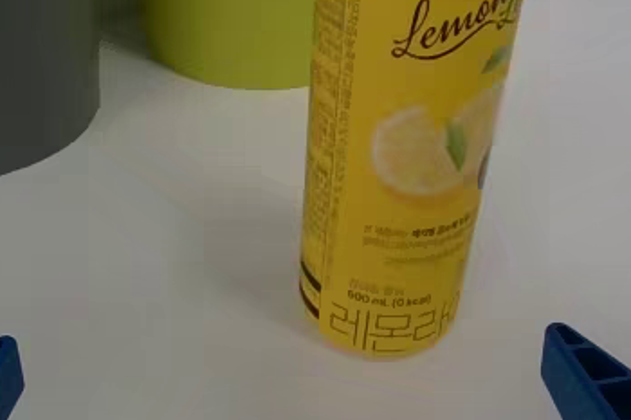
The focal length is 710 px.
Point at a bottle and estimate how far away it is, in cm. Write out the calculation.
Position in the image: (408, 76)
Opposite edges: (314, 20), (512, 50)
Size in pixels = √((512 − 314)² + (50 − 20)²) = 200 px
Physical size ≈ 6.0 cm
Distance = focal length × physical size / size in pixels = 710 × 6.0 / 200 = 21.3 cm
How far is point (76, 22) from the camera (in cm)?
36.0
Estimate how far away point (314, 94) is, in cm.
23.2
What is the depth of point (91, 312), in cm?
28.0
